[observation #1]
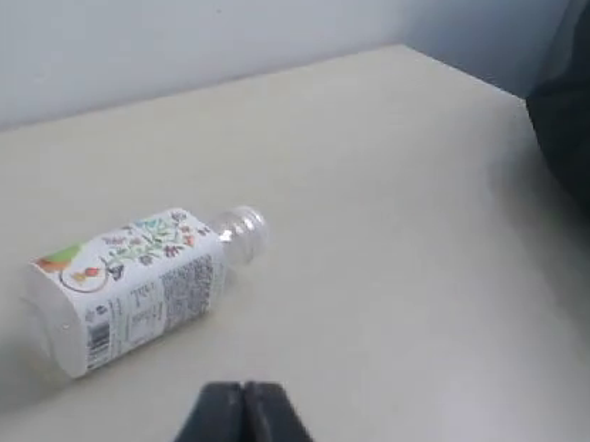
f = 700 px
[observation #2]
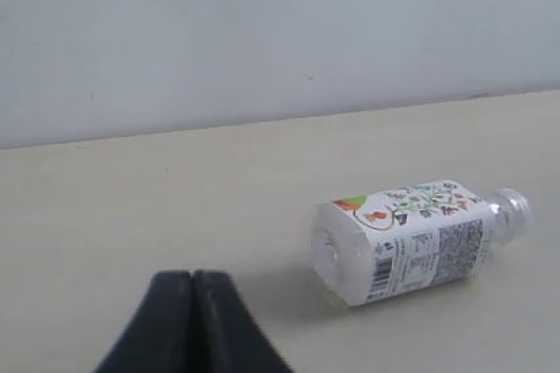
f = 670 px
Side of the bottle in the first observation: left.
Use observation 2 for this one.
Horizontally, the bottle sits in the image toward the right.
